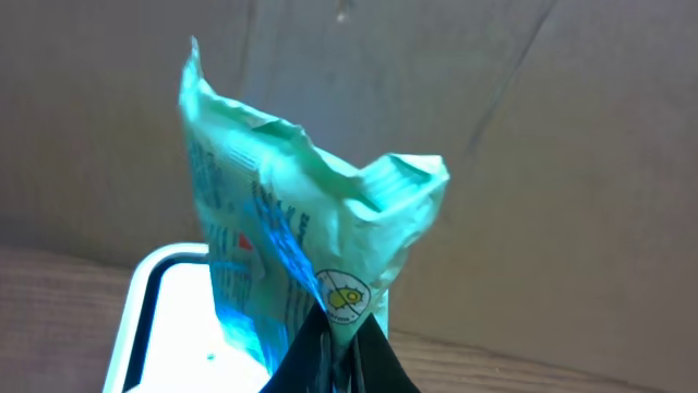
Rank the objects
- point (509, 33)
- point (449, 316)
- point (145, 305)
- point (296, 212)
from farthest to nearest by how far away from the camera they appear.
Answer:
point (449, 316) > point (509, 33) > point (145, 305) > point (296, 212)

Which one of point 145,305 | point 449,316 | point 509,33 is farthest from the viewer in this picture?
point 449,316

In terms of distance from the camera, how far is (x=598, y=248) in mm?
262

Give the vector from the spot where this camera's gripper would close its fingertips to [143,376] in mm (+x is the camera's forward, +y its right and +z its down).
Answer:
(55, -86, 42)

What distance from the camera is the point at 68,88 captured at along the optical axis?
0.210 m

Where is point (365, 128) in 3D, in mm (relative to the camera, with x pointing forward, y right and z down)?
(216, 12, -41)

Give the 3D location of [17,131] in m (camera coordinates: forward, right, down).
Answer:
(0.226, -0.212, -0.041)

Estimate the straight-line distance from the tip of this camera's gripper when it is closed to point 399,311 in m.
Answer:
0.223

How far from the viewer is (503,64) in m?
0.195

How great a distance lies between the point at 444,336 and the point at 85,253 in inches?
12.07

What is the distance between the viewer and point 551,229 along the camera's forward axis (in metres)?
0.254

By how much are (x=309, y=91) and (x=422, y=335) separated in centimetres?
23.7

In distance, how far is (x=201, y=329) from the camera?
166 mm

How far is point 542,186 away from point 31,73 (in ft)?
1.064

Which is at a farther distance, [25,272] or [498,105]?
[25,272]

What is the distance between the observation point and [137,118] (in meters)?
0.218

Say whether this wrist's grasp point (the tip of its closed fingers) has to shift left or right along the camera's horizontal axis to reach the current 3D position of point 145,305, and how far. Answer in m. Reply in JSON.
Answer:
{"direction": "left", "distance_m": 0.094}

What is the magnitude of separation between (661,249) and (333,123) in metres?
0.261

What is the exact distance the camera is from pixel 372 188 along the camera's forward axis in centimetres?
8.4

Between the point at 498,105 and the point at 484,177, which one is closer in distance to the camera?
the point at 498,105

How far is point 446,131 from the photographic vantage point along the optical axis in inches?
8.50

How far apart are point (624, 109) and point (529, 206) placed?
0.258ft

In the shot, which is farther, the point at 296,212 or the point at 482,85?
the point at 482,85

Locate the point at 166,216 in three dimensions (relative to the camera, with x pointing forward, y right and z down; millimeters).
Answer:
(256, -130, 16)

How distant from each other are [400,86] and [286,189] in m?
0.138

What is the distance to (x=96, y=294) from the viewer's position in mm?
248

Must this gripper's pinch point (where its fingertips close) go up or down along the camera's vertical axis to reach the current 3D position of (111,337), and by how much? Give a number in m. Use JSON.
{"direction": "down", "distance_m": 0.058}
